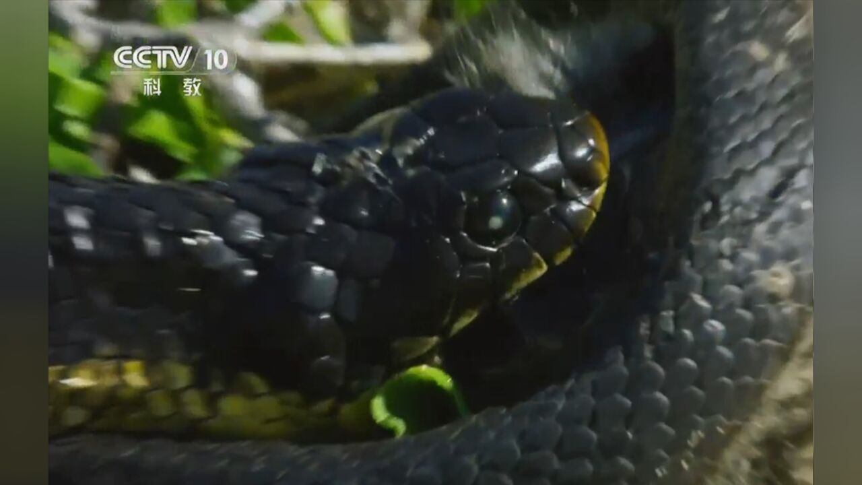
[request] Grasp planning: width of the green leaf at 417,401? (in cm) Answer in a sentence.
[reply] I'd put it at 0.8 centimetres.
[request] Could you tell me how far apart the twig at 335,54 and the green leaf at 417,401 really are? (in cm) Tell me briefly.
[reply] Close to 4.3 centimetres.
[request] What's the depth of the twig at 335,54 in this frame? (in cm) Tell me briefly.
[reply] Maybe 13.5 centimetres.
